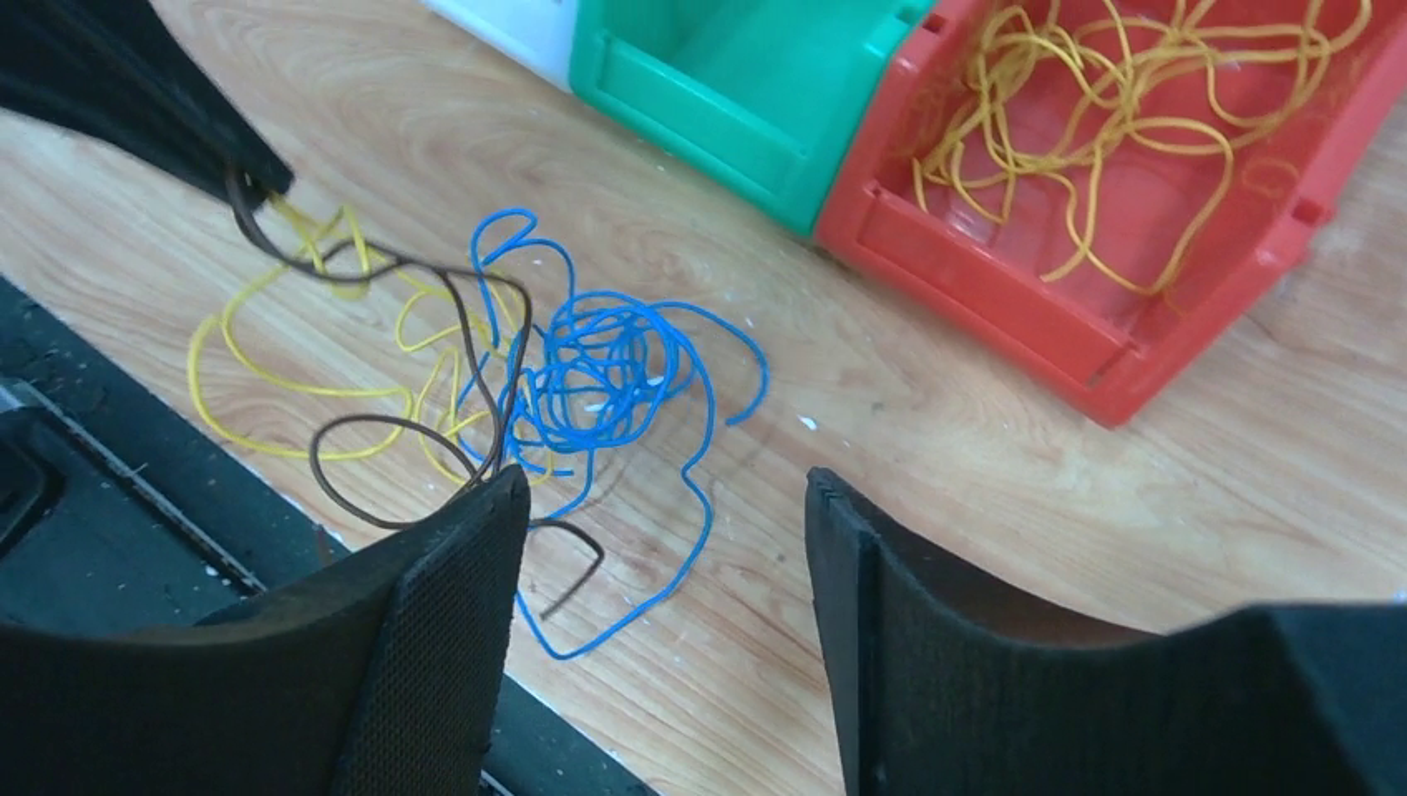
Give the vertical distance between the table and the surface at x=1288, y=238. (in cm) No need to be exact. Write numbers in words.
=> Eight centimetres.
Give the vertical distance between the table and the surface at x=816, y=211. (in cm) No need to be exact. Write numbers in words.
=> Four centimetres.
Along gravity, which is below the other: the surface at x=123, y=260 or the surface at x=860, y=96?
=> The surface at x=123, y=260.
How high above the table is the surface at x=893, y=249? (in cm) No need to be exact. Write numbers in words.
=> Four centimetres.
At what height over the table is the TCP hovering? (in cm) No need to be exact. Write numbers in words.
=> Twelve centimetres.
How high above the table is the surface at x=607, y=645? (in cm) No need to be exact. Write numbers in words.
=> Zero centimetres.
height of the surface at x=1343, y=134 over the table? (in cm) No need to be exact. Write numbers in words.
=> Eight centimetres.
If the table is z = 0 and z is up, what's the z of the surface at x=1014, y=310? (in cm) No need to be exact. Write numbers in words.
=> Four centimetres.
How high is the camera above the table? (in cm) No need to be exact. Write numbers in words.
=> Twenty-six centimetres.
